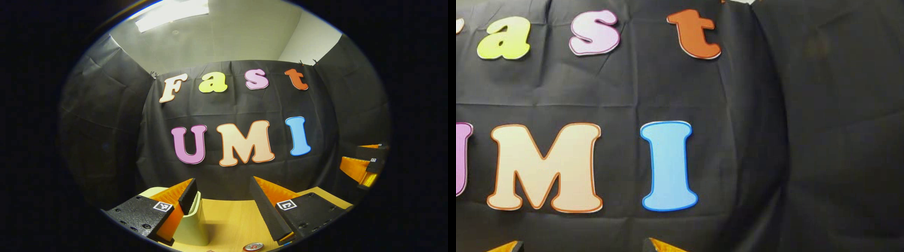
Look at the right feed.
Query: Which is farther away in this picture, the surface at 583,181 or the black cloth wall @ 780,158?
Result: black cloth wall @ 780,158
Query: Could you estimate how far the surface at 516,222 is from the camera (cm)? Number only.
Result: 54.6
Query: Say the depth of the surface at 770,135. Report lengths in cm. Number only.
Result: 85.6
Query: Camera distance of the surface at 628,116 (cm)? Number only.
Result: 73.5
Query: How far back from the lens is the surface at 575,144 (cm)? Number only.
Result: 66.4
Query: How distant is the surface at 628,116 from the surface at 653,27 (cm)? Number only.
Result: 44.1
